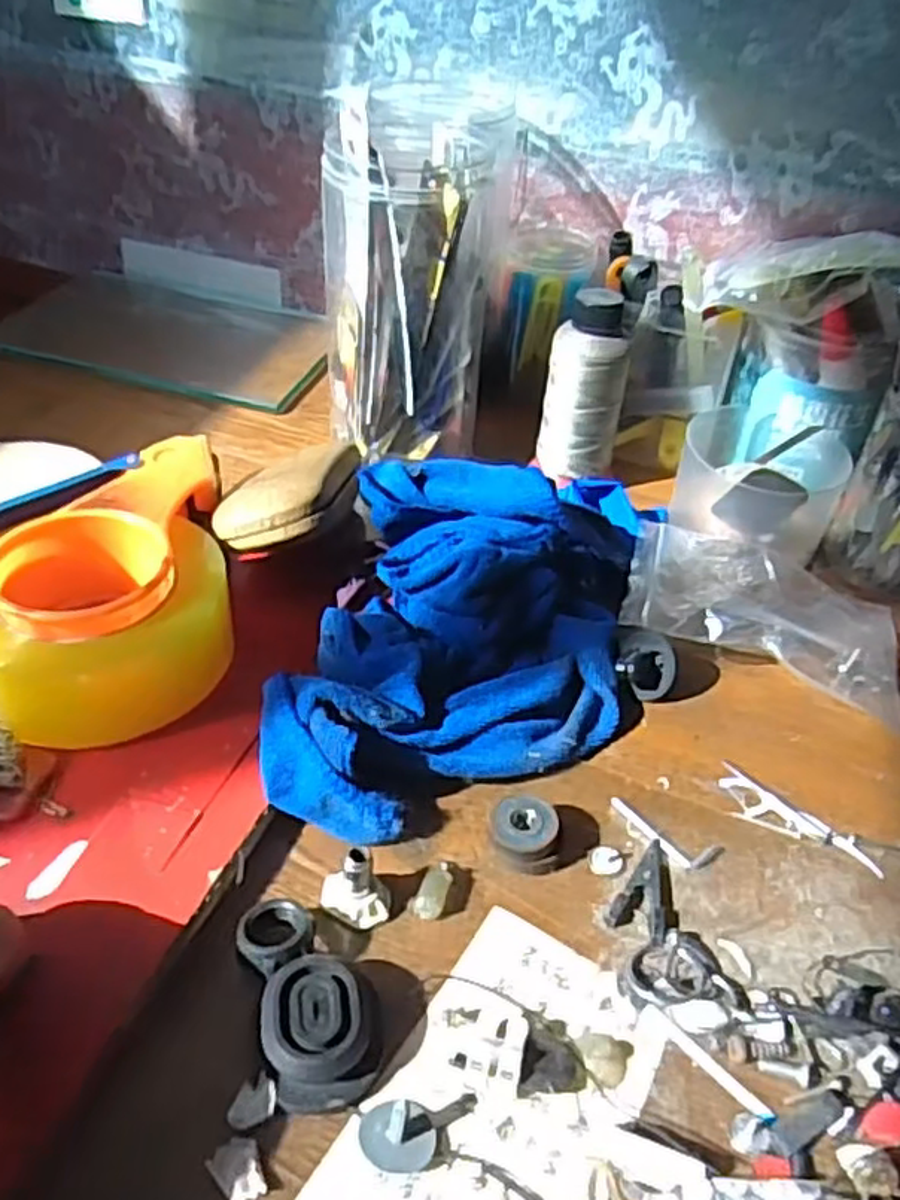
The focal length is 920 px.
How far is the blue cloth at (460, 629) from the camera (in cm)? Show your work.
Endpoints: (263, 699), (629, 699)
Real span ≈ 18.5 cm
Apparent span = 629 − 263 = 366 px
Depth = focal length × real span / apparent span = 920 × 18.5 / 366 = 46.5 cm
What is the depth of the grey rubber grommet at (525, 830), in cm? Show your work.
Endpoints: (528, 796), (528, 873)
Real span ≈ 3.2 cm
Apparent span = 873 − 796 = 77 px
Depth = focal length × real span / apparent span = 920 × 3.2 / 77 = 38.2 cm
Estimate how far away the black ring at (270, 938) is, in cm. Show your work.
Endpoints: (238, 955), (310, 913)
Real span ≈ 3.0 cm
Apparent span = √((310 − 238)² + (955 − 913)²) = 83 px
Depth = focal length × real span / apparent span = 920 × 3.0 / 83 = 33.3 cm
